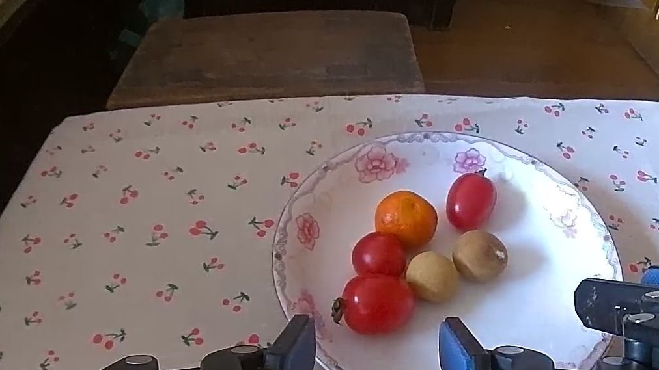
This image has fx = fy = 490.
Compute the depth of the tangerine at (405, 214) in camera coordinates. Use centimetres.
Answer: 26.0 centimetres.
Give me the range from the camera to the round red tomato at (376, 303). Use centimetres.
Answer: 22.5 centimetres.
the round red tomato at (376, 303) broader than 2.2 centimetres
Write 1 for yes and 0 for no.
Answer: 1
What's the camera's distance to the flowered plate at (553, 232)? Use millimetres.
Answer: 279 millimetres.
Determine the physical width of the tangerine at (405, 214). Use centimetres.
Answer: 3.4 centimetres.
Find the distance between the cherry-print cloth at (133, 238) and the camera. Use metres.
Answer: 0.275 metres.
